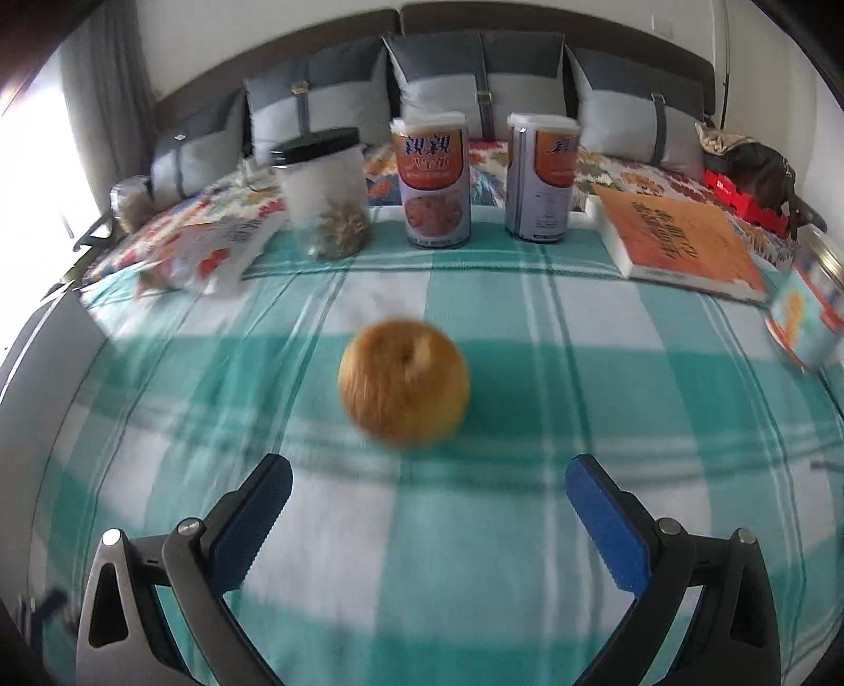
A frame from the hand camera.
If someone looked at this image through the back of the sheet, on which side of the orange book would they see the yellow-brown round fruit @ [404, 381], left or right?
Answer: right
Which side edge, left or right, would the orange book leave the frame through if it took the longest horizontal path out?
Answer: left
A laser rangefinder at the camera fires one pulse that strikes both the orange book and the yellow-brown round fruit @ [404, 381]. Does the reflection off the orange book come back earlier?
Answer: no
